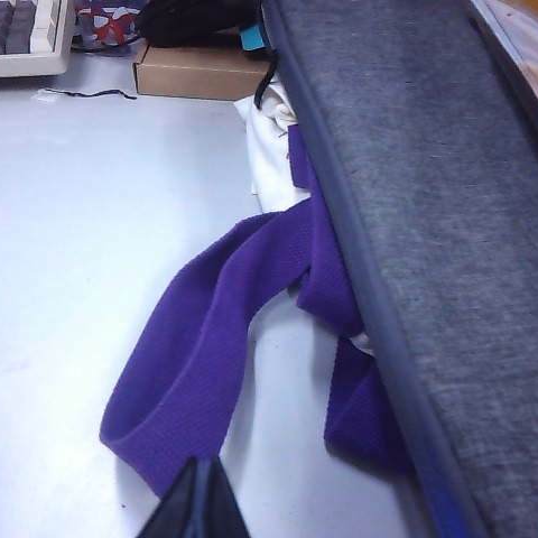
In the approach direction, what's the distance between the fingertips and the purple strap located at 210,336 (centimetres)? 10.6 centimetres in the pointing direction.
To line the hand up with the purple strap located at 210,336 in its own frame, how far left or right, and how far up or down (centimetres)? It's 1.1 centimetres to the left and 5.6 centimetres down.
